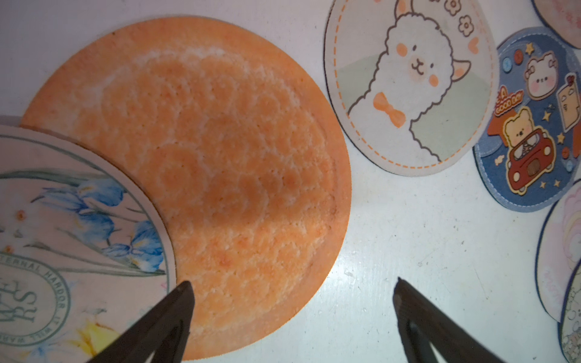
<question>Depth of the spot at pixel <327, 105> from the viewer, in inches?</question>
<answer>I'd say 6.2 inches.</answer>
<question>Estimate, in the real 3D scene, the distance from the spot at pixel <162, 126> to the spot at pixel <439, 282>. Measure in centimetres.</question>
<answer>They're about 27.5 centimetres apart.</answer>
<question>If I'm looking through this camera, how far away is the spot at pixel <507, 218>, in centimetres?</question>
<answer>22.2 centimetres, roughly.</answer>
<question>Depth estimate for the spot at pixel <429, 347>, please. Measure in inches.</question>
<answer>The spot at pixel <429, 347> sits about 3.1 inches away.</answer>
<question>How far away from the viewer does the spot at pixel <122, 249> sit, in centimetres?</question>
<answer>12.9 centimetres.</answer>
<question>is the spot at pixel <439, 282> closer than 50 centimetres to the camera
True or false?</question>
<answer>true</answer>
